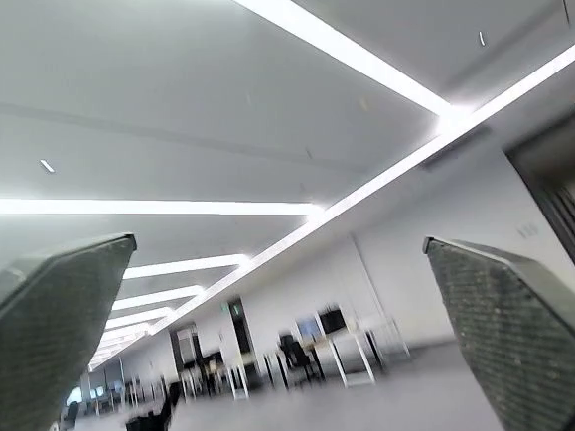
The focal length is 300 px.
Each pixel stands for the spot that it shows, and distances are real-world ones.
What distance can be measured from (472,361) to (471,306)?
14 mm

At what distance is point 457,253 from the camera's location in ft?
0.257

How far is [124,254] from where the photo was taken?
0.290ft

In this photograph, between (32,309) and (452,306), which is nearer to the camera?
(32,309)

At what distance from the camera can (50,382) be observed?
58 millimetres

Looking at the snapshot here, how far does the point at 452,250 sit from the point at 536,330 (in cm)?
2.8

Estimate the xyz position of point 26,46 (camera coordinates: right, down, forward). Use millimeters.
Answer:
(-1254, -813, 1426)

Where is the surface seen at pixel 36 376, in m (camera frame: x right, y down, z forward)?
(-0.047, 0.030, 0.054)

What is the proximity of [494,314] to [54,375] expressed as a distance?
9.2 centimetres

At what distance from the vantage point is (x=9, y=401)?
49 millimetres

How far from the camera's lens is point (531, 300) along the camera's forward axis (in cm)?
5.7

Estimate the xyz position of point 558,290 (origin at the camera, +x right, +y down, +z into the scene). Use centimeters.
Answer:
(5.0, 1.4, 5.6)

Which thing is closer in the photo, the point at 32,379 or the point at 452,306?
the point at 32,379

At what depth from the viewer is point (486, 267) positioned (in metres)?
0.068

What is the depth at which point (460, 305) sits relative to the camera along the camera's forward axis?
0.077 metres

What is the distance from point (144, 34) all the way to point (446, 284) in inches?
76.36

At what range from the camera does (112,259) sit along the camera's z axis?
0.082m

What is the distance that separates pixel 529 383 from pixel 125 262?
3.98 inches

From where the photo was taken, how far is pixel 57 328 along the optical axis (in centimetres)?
5.9
